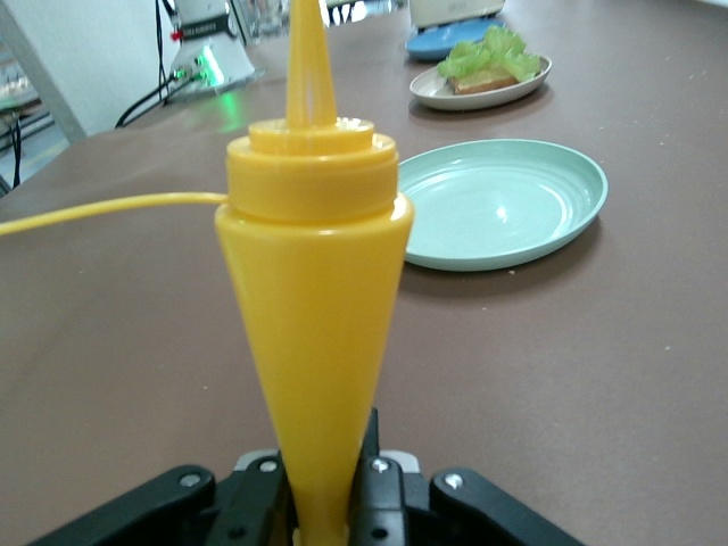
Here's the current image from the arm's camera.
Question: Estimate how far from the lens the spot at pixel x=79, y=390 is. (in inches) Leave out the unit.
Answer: 12.2

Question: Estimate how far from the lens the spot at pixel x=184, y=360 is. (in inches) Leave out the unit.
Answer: 12.3

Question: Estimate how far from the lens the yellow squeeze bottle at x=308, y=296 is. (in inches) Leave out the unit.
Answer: 3.1

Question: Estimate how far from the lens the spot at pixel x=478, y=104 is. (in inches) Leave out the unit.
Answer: 22.5

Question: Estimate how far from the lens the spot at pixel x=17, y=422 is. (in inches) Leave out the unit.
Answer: 11.7

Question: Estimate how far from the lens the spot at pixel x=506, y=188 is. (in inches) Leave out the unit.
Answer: 15.5

